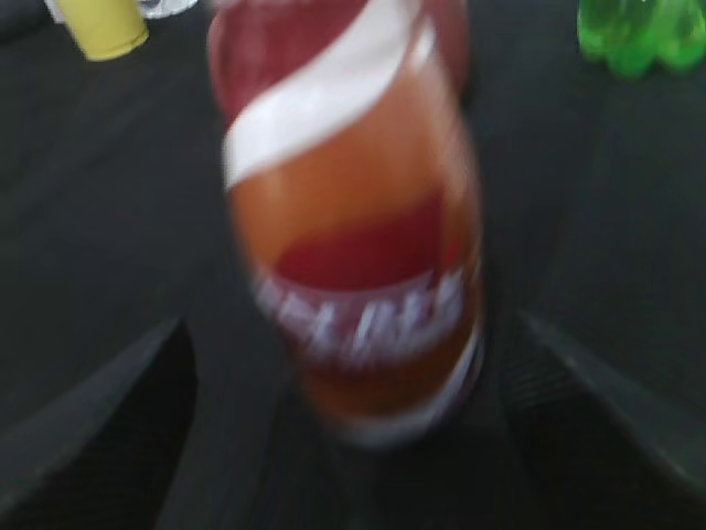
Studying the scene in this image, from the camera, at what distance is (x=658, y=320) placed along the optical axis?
7.60 inches

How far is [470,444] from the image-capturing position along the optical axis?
0.574 feet

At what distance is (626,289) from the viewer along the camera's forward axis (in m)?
0.204

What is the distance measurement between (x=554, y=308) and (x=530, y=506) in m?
0.073

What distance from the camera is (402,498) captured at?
0.168 meters

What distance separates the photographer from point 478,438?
17.6 centimetres

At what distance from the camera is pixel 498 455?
17.1cm

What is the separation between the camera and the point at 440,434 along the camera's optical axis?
179 mm

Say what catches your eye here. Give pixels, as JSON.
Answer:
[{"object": "coffee", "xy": [353, 221]}]

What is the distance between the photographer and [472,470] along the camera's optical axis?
16.9cm

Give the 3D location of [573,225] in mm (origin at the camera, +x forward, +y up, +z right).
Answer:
(230, 8, 92)

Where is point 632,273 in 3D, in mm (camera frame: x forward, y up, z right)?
(209, -11, 106)
